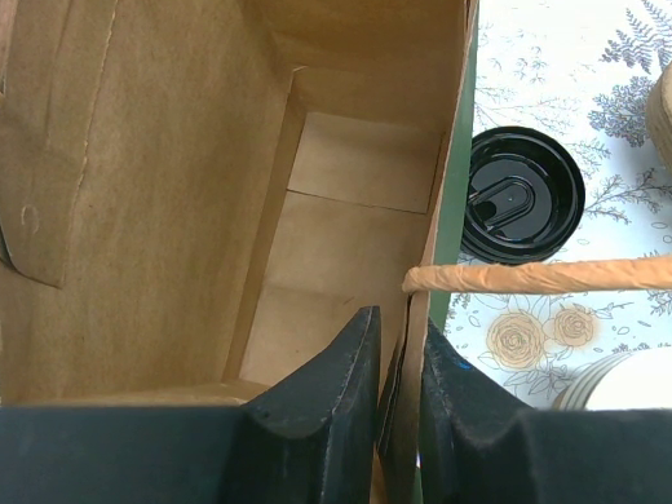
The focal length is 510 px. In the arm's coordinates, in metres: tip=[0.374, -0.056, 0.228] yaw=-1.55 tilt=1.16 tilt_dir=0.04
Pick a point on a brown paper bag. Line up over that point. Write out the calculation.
Brown paper bag: at (224, 118)
Going straight down, the gripper lands at: (412, 371)
Offset right in the picture: about -0.086 m
Offset up in the picture: about 0.107 m
Picture right, in the arm's axes = (cos(yaw), sin(yaw)) = (cos(-1.55), sin(-1.55)) = (0.021, -1.000)
Picture up, in the arm's axes = (-sin(yaw), cos(yaw)) = (1.000, 0.021)
Move = offset right * picture right + offset up * picture up = -0.086 * (0.021, -1.000) + 0.107 * (1.000, 0.021) = (0.105, 0.088) m
Target = tip + move = (0.374, -0.056) + (0.105, 0.088) = (0.479, 0.032) m
Length of the move = sqrt(0.105^2 + 0.088^2) = 0.137 m
Lined up to begin with (within 0.02 m)? 0.137 >= 0.02, so no
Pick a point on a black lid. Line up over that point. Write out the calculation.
Black lid: at (526, 198)
Going straight down, the gripper lands at: (412, 371)
Offset right in the picture: about 0.077 m
Offset up in the picture: about 0.111 m
Picture right, in the arm's axes = (cos(yaw), sin(yaw)) = (cos(-1.55), sin(-1.55)) = (0.021, -1.000)
Picture up, in the arm's axes = (-sin(yaw), cos(yaw)) = (1.000, 0.021)
Move = offset right * picture right + offset up * picture up = 0.077 * (0.021, -1.000) + 0.111 * (1.000, 0.021) = (0.113, -0.075) m
Target = tip + move = (0.374, -0.056) + (0.113, -0.075) = (0.487, -0.131) m
Length of the move = sqrt(0.113^2 + (-0.075)^2) = 0.136 m
Lined up to begin with (within 0.02 m)? 0.136 >= 0.02, so no
